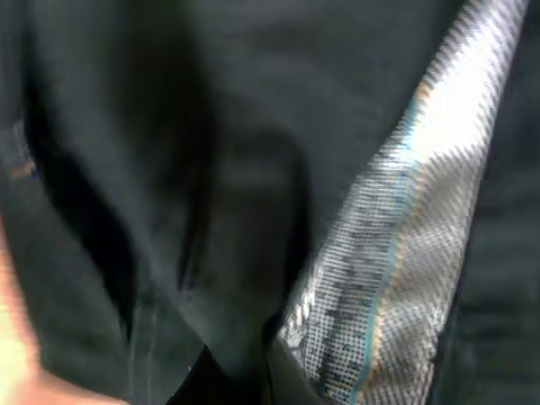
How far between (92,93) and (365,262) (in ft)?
0.517

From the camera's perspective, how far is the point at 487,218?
0.489ft

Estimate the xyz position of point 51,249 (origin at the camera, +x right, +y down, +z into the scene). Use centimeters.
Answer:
(-13.7, 2.9, 21.7)

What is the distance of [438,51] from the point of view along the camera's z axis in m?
0.137

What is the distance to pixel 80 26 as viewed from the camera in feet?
0.572

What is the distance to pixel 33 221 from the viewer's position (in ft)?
0.718

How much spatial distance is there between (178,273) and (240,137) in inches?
3.21

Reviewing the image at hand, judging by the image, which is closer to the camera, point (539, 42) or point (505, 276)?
point (539, 42)

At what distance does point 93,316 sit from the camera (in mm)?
216

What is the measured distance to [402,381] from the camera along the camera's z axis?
163 millimetres

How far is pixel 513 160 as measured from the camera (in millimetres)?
141

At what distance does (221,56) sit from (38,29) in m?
0.105

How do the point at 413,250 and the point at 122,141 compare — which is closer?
the point at 413,250

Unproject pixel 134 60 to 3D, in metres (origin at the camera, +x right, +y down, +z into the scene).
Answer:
(-0.067, -0.070, 0.174)

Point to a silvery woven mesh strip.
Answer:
(394, 235)

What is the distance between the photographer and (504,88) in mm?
133

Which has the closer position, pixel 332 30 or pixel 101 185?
pixel 332 30

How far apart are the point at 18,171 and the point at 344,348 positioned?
0.212 metres
